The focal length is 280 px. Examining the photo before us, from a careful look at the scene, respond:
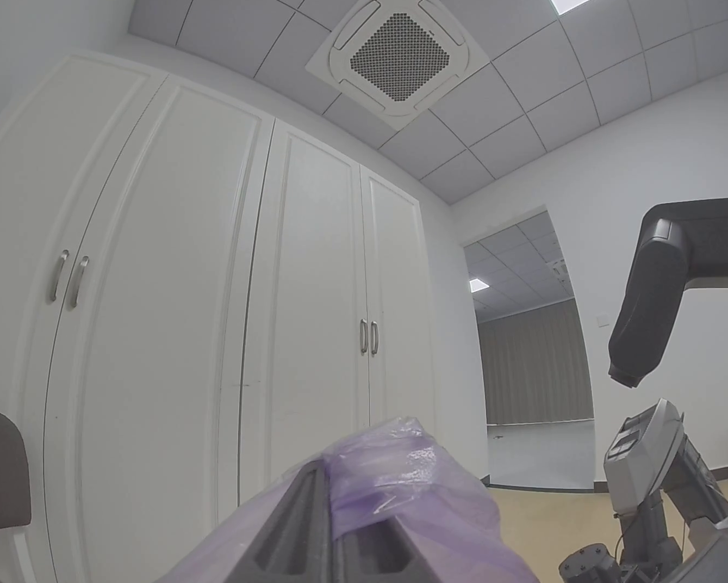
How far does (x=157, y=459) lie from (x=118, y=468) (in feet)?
0.264

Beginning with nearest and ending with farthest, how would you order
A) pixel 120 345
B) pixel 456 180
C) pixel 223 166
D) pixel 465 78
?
pixel 120 345 < pixel 223 166 < pixel 465 78 < pixel 456 180

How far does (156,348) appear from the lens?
468mm

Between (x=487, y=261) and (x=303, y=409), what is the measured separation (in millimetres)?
4370

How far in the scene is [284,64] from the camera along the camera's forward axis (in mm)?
1532

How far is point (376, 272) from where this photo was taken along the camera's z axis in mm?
1014

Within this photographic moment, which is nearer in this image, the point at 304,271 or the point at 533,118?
the point at 304,271

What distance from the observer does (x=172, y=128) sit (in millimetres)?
624

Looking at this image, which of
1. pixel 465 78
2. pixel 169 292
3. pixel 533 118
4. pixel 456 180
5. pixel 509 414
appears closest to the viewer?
pixel 169 292

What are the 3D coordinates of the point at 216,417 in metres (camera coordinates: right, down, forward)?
(-0.310, 0.264, 0.506)

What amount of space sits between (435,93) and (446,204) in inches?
58.33

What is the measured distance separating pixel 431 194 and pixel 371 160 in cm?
93.7

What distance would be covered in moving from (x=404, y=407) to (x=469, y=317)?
6.601 ft

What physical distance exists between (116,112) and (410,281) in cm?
114.0

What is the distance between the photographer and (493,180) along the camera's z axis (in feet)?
9.121

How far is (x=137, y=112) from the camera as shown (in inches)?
22.00

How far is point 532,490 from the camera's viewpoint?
1838mm

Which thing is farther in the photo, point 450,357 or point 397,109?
point 450,357

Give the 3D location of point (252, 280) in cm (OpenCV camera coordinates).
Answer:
(-27.7, -3.2, 67.0)

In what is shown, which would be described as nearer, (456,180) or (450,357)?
(450,357)

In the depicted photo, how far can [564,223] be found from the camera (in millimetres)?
2202

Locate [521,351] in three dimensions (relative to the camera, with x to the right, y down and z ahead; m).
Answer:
(3.801, 1.356, 6.259)

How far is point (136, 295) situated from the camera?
1.534 feet
